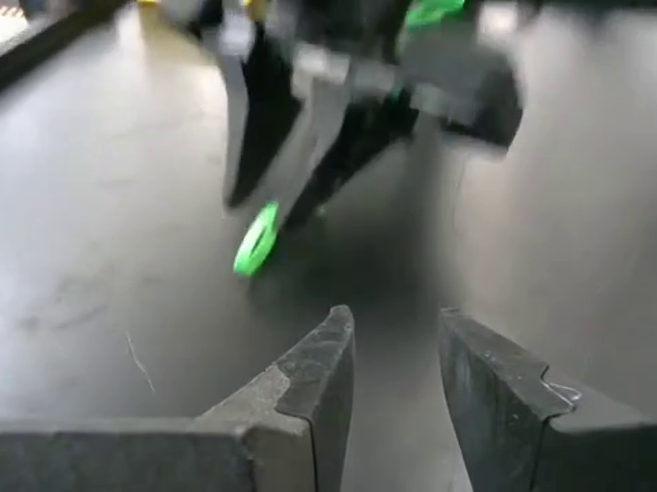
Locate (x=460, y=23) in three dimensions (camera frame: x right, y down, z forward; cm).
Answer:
(13.1, -22.0, 43.1)

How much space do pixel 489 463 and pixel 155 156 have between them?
0.981 feet

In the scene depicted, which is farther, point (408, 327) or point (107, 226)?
point (107, 226)

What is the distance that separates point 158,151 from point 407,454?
258 millimetres

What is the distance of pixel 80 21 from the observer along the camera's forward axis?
1.521ft

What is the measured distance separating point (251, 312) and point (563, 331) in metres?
0.151

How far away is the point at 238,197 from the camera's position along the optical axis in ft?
0.779

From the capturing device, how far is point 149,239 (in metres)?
0.260

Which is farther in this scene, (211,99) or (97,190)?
(211,99)

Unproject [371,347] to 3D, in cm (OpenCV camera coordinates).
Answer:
(2.0, 4.7, 20.5)

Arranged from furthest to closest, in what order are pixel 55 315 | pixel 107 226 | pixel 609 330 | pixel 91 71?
pixel 91 71, pixel 107 226, pixel 55 315, pixel 609 330

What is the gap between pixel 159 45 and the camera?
1.424 ft

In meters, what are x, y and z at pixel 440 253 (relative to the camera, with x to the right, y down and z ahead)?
(0.061, 0.004, 0.239)

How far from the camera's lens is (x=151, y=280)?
0.240 m

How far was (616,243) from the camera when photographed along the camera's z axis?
0.235 meters

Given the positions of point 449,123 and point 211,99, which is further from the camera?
point 211,99

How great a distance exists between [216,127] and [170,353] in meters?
0.185

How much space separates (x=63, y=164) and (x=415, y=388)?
27.8 cm

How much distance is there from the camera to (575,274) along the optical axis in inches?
8.82

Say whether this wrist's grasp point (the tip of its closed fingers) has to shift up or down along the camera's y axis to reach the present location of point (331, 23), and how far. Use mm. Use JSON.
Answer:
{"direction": "up", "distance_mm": 116}

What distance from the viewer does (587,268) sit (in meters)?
0.225

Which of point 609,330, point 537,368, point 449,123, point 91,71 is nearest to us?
point 537,368

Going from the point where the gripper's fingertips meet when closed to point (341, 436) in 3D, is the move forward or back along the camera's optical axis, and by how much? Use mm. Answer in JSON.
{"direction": "back", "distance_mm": 23}

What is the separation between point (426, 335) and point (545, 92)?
0.818 ft

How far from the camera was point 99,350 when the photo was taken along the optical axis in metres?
0.214

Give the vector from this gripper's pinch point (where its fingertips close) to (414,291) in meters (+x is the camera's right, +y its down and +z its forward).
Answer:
(0.027, 0.003, 0.115)

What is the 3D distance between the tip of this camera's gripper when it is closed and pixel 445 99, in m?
0.092
